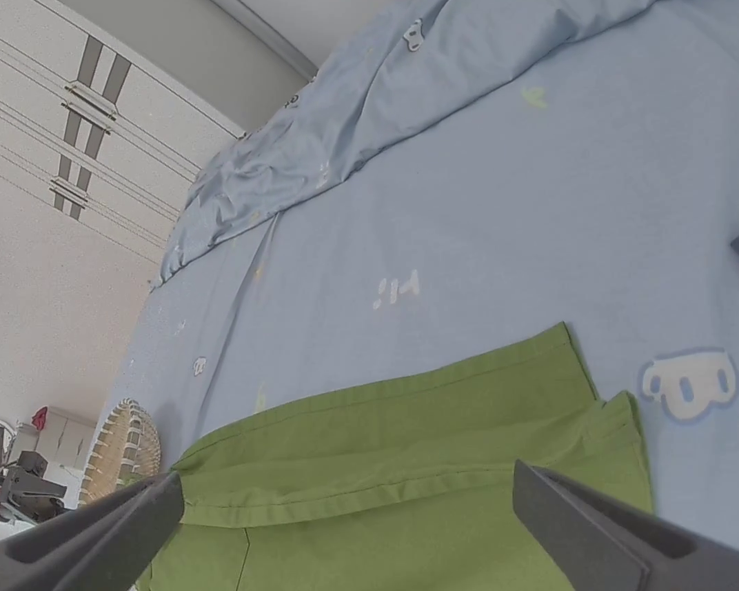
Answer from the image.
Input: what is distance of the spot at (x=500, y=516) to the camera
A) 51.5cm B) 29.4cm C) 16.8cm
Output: C
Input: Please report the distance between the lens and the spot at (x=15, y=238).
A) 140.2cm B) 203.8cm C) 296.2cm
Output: B
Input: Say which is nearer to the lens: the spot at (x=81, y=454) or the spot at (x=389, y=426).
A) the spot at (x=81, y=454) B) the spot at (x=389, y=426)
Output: B
